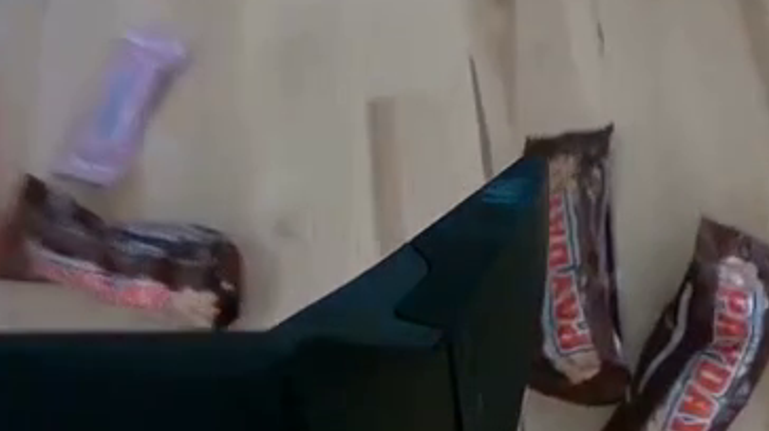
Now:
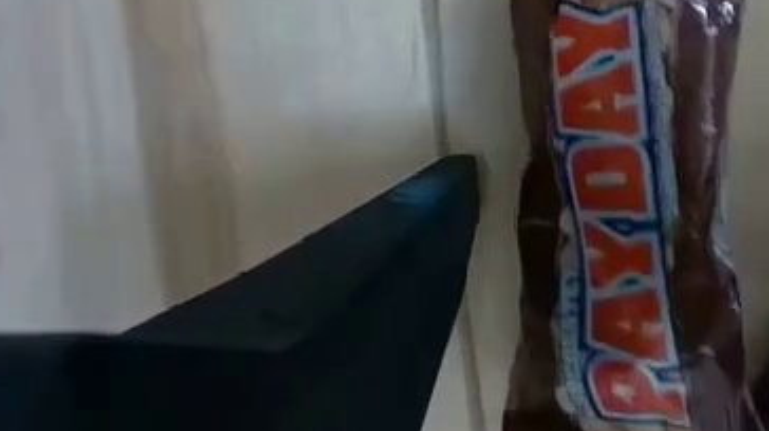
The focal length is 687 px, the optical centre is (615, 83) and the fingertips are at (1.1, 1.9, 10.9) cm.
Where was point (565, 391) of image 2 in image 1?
[546, 346]
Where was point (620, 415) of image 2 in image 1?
[567, 350]
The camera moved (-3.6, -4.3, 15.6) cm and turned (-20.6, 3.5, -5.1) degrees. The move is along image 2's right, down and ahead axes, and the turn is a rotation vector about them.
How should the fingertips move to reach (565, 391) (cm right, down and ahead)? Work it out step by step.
Match in image 1: (546, 346)
Lens distortion: small
Without the rotation = (546, 346) rotated by (20.6, -3.5, 5.1) degrees = (498, 80)
Shift in y = 80 - 391 = -311 px
Pixels from centre = 80 - 83 = -3 px
Depth = (focal length * move down - pixels from centre * move ahead) / shift = (687 * (-4.3) - (-3) * 15.6) / (-311) = (-2954.1 - (-46.8)) / (-311) = -2907.3 / (-311) = 9.3 cm
Right of the camera = (x - centre x) * depth / focal length = (565 - 615) * 9.3 / 687 = -0.7 cm
Down from the camera = (y - centre y) * depth / focal length = (391 - 83) * 9.3 / 687 = 4.2 cm
From the fingertips = (right, down, depth) - fingertips = (-0.7, 4.2, 9.3) - (1.1, 1.9, 10.9) = (-1.8, 2.3, -1.6) cm
If I closed now, would that point be between the fingertips? maybe
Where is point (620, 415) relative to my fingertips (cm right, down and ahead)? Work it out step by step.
Match in image 1: (567, 350)
Lens distortion: small
Without the rotation = (567, 350) rotated by (20.6, -3.5, 5.1) degrees = (517, 85)
Shift in y = 85 - 415 = -330 px
Pixels from centre = 85 - 83 = 2 px
Depth = (focal length * move down - pixels from centre * move ahead) / shift = (687 * (-4.3) - 2 * 15.6) / (-330) = (-2954.1 - 31.2) / (-330) = -2985.3 / (-330) = 9.0 cm
Right of the camera = (x - centre x) * depth / focal length = (620 - 615) * 9.0 / 687 = 0.1 cm
Down from the camera = (y - centre y) * depth / focal length = (415 - 83) * 9.0 / 687 = 4.3 cm
From the fingertips = (right, down, depth) - fingertips = (0.1, 4.3, 9.0) - (1.1, 1.9, 10.9) = (-1.0, 2.4, -1.9) cm
If I closed now, would that point be between the fingertips? maybe
